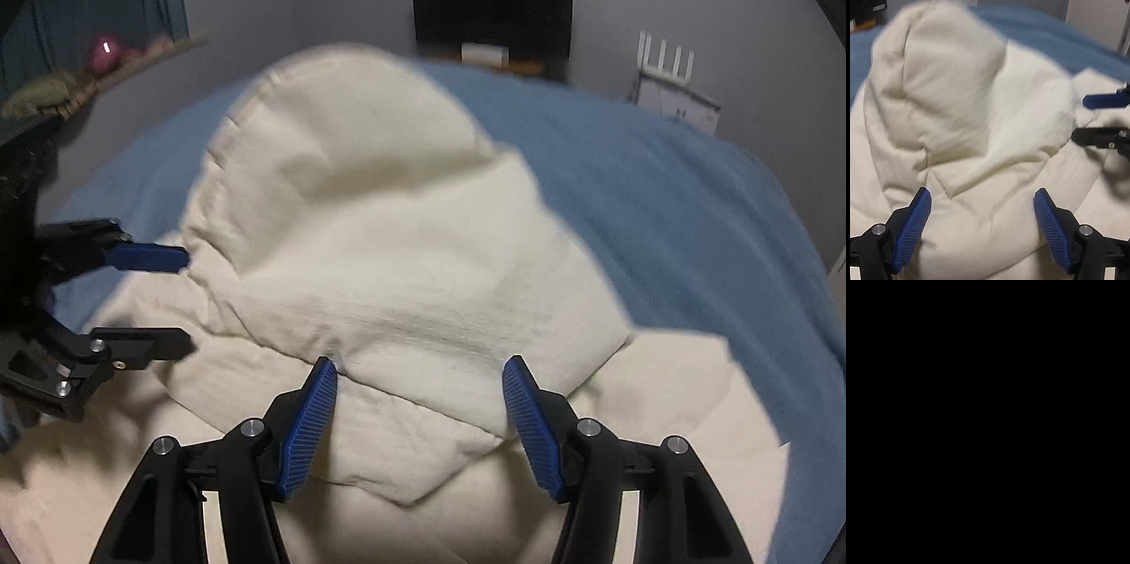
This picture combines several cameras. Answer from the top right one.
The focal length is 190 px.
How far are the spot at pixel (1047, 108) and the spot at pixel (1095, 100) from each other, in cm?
7.5 centimetres
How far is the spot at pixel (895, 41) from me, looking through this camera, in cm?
11.2 centimetres
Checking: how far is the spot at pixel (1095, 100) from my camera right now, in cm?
19.6 centimetres
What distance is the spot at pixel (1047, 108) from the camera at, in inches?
6.7 inches
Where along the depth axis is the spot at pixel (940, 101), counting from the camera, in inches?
4.8 inches
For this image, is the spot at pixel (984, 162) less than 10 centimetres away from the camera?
no
